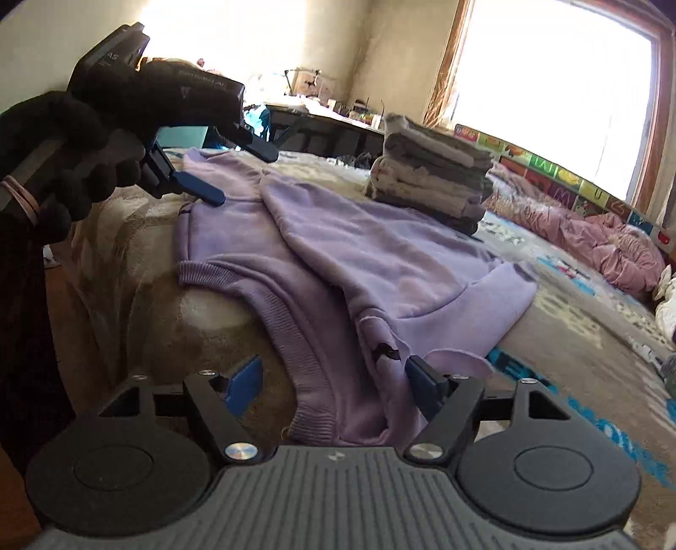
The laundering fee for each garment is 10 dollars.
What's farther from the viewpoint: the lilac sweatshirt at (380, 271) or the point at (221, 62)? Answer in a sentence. Between the lilac sweatshirt at (380, 271) and the point at (221, 62), the more distant from the lens is the point at (221, 62).
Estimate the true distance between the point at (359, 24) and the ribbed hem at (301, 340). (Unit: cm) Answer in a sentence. A string stretched from the point at (359, 24) to the ribbed hem at (301, 340) would measure 271.4 cm.
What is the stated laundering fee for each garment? 10 dollars
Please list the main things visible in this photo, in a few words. Sweatshirt, folded clothes, bed, window, two grippers, gloved hand, pink bedding, desk
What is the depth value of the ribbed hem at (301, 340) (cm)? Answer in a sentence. Measured from the camera, the ribbed hem at (301, 340) is 17.3 cm away.
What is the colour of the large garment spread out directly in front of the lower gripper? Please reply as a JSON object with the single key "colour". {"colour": "light purple"}
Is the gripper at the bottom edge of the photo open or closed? Open
